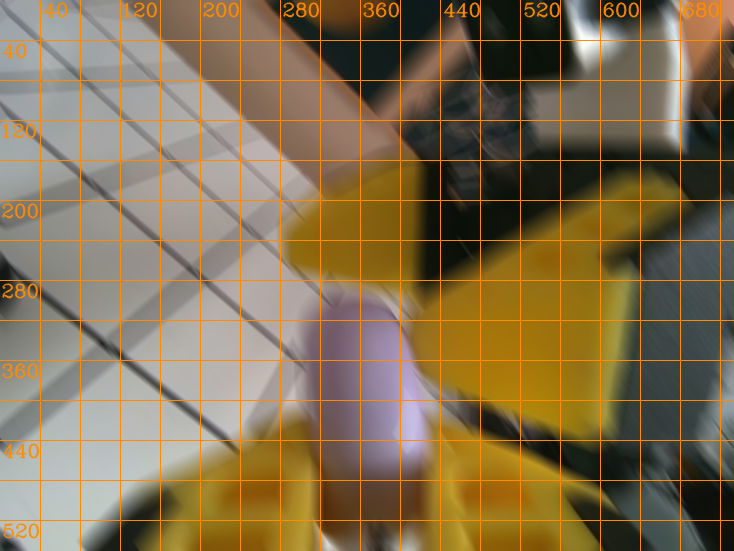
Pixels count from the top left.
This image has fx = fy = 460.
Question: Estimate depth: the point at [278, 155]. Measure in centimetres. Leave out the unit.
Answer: 58.9

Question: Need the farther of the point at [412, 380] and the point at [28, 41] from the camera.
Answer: point at [28, 41]

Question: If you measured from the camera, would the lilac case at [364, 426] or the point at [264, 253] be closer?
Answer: lilac case at [364, 426]

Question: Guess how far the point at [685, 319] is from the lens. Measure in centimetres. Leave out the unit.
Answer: 8.1

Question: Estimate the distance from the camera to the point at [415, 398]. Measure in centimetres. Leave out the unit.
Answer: 7.5

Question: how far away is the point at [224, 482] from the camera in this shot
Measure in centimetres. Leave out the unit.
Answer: 6.8

